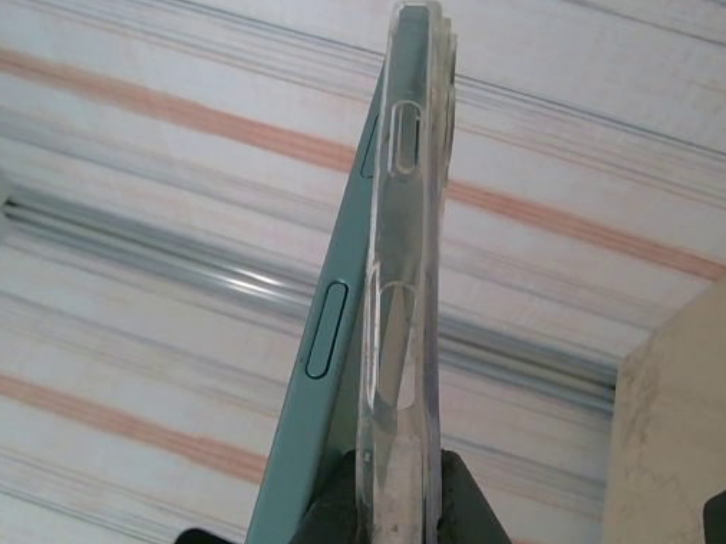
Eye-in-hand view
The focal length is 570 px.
Between the point at (79,91) and the point at (623,115), the one closer to the camera is the point at (623,115).
The point at (93,379) and the point at (623,115) sit about 72.7 centimetres from each other.
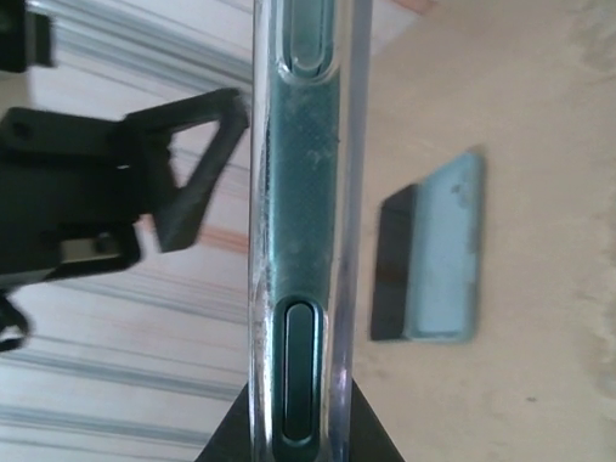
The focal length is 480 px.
Between the point at (615,311) and the point at (190,293), the one closer to the camera is the point at (615,311).
The point at (476,39) and the point at (88,123) sit about 36.5 centimetres from each other.
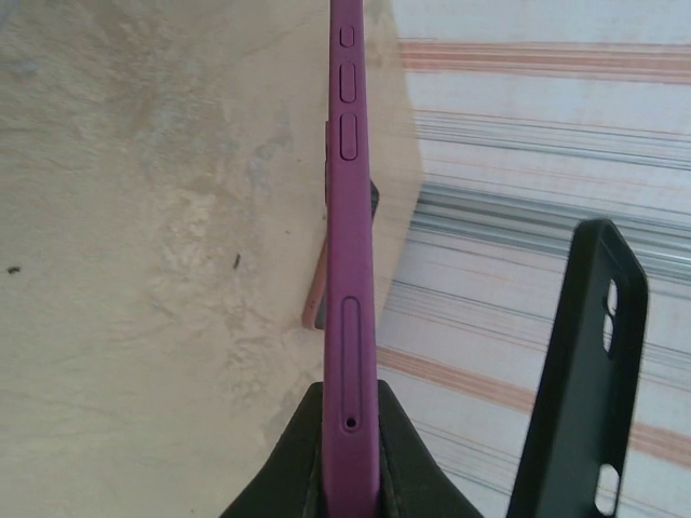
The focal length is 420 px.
Between the point at (63,418) and the point at (532,438), the one closer to the camera is the point at (532,438).
The point at (532,438) and the point at (63,418) sit about 17.8 centimetres from each other.
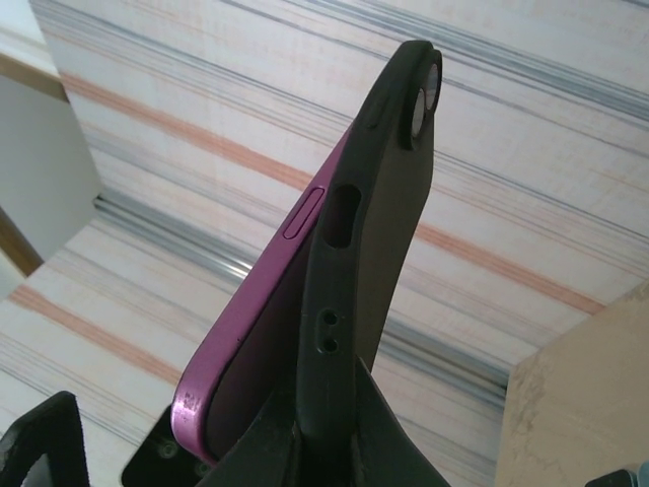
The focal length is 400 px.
Between the point at (202,378) and the point at (310,393), the one closer to the camera is the point at (310,393).
The point at (585,137) and the point at (202,378) sit about 44.9 centimetres from each other.
